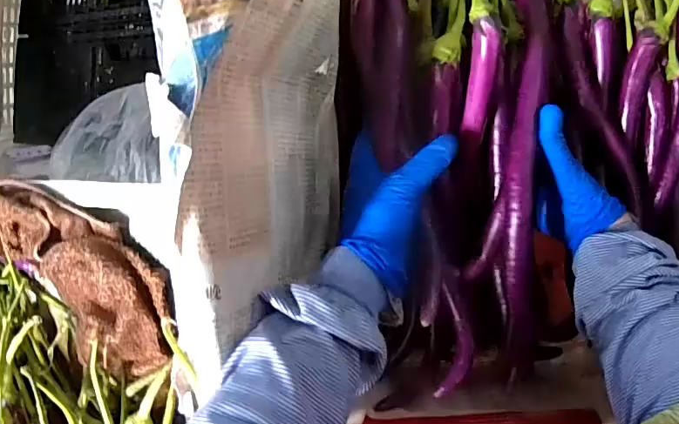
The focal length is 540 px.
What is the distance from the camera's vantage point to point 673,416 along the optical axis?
0.266 meters

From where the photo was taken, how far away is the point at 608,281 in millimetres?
374

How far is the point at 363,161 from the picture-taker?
43.9cm

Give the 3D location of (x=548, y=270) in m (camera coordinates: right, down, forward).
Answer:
(0.227, 0.063, 0.549)

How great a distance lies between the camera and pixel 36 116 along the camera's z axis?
880 millimetres

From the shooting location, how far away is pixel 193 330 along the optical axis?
336 millimetres

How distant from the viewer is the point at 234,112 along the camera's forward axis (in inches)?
12.92

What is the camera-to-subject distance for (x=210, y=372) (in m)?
0.324

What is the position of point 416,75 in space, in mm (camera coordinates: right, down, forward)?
(67, -123, 466)

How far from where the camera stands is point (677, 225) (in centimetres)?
44.2

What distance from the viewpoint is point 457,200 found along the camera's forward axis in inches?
17.63

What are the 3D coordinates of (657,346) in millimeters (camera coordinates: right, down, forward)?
(226, 94, 325)
